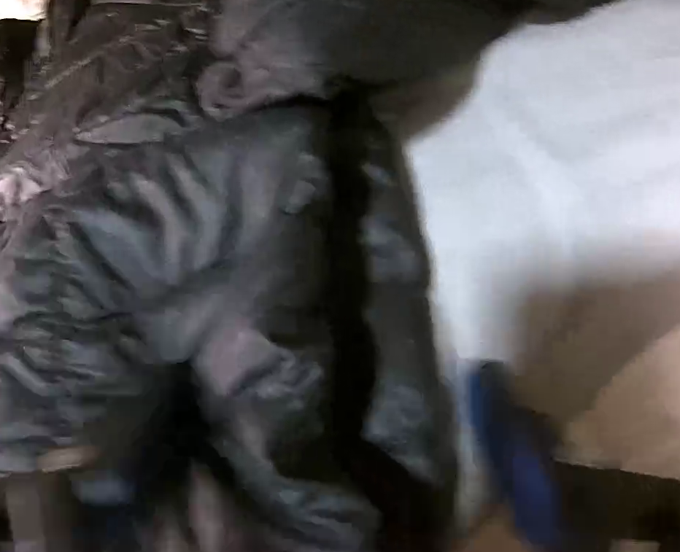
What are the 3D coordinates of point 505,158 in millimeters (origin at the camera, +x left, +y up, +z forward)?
(-56, 39, 139)

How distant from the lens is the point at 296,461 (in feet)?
0.302

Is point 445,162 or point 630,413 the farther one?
point 445,162

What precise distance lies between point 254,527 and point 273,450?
0.065ft

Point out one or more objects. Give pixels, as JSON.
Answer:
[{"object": "jacket", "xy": [125, 224]}]

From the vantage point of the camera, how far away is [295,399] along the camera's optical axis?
99 millimetres

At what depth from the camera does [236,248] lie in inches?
5.11

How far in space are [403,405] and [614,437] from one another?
5.6cm

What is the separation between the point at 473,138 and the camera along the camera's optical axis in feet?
0.476

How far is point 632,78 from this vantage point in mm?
137

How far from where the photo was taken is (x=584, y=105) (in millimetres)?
138

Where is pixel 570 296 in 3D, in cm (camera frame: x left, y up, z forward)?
(-6.4, -0.6, 11.3)

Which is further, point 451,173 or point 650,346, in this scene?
point 451,173

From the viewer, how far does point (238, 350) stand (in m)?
0.104

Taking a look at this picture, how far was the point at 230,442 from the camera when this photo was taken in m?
0.098

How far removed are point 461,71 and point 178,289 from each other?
13.3cm

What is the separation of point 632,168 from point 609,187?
13 millimetres

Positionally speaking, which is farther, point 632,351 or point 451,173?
point 451,173
